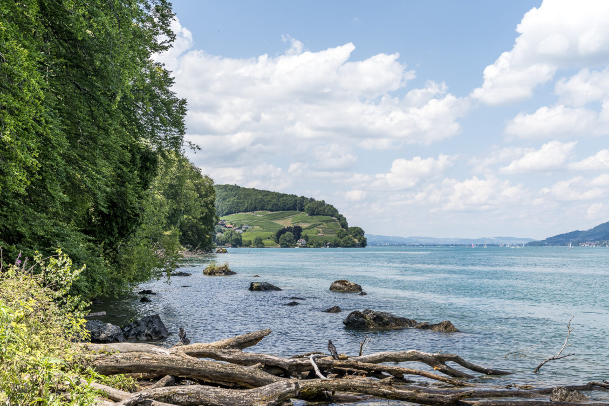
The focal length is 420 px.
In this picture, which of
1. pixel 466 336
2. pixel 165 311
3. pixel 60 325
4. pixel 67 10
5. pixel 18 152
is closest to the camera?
pixel 60 325

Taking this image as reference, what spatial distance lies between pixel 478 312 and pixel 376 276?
33568mm

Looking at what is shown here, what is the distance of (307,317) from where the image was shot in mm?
27204

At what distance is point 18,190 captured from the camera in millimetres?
11509

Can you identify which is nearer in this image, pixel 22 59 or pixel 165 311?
pixel 22 59

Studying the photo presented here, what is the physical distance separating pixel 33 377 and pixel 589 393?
49.7 ft

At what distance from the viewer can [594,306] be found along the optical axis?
36.6 metres

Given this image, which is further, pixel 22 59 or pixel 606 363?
pixel 606 363

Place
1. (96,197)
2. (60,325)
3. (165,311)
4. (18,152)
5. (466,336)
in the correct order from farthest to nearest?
(165,311), (466,336), (96,197), (18,152), (60,325)

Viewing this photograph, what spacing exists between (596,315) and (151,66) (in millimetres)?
36999

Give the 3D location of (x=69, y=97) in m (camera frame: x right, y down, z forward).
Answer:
(-8.42, -3.77, 15.14)

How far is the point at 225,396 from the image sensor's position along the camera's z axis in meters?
8.81

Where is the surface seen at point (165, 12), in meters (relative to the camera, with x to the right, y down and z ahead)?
(-8.60, -11.78, 25.95)

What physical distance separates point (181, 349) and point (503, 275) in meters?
69.5

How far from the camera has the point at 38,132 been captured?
1267 centimetres

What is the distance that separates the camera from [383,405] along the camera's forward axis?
11.3 meters

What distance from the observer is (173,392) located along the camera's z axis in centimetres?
821

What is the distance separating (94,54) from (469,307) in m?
31.8

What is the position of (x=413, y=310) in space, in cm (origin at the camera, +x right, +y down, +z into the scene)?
(831, 818, 3184)

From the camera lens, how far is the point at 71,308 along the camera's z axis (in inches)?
340

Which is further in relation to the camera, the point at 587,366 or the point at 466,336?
the point at 466,336

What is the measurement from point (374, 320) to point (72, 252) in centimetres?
1620

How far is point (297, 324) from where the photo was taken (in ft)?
80.2
